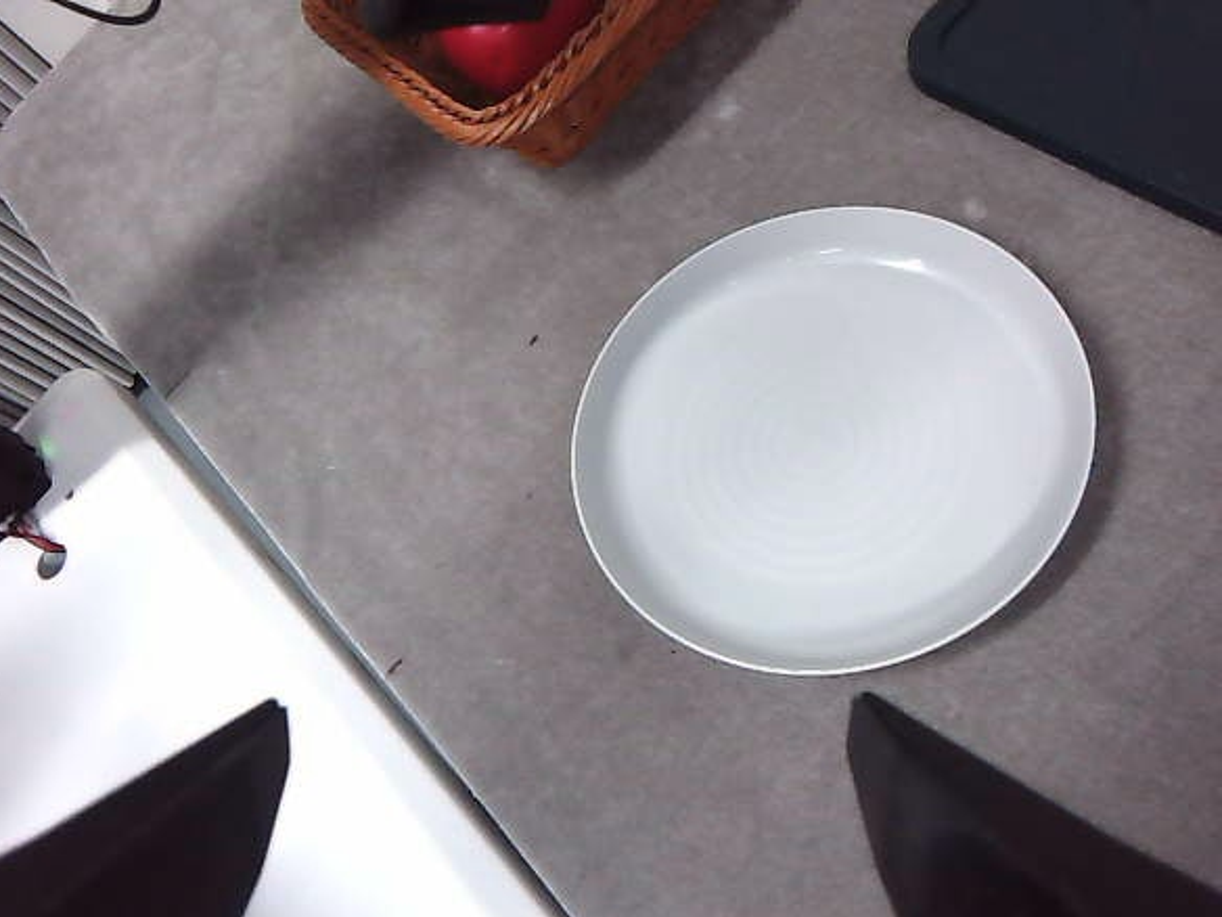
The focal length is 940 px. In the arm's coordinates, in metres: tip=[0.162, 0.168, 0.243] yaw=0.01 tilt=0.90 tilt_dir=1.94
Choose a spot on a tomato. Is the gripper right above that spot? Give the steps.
Tomato: pixel (503, 47)
Spot straight below the gripper: (846, 869)
Error right in the picture ≈ -0.103 m
Error up in the picture ≈ 0.354 m
Picture right, in the arm's axes = (cos(yaw), sin(yaw)) = (cos(0.01), sin(0.01)) = (1.000, 0.010)
Picture up, in the arm's axes = (-sin(yaw), cos(yaw)) = (-0.010, 1.000)
Move = error right · picture right + error up · picture up = -0.103 · (1.000, 0.010) + 0.354 · (-0.010, 1.000) = (-0.107, 0.353) m
Goal = tip + move = (0.162, 0.168) + (-0.107, 0.353) = (0.055, 0.521) m
Distance to move = √((-0.107)² + 0.353²) = 0.369 m
Lined up (within 0.02 m)? 0.369 ≥ 0.02, so no
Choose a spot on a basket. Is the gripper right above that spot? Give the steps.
Basket: pixel (553, 114)
Spot straight below the gripper: (846, 869)
Error right in the picture ≈ -0.081 m
Error up in the picture ≈ 0.311 m
Picture right, in the arm's axes = (cos(yaw), sin(yaw)) = (cos(0.01), sin(0.01)) = (1.000, 0.010)
Picture up, in the arm's axes = (-sin(yaw), cos(yaw)) = (-0.010, 1.000)
Move = error right · picture right + error up · picture up = -0.081 · (1.000, 0.010) + 0.311 · (-0.010, 1.000) = (-0.084, 0.310) m
Goal = tip + move = (0.162, 0.168) + (-0.084, 0.310) = (0.078, 0.478) m
Distance to move = √((-0.084)² + 0.310²) = 0.321 m
Lined up (within 0.02 m)? 0.321 ≥ 0.02, so no
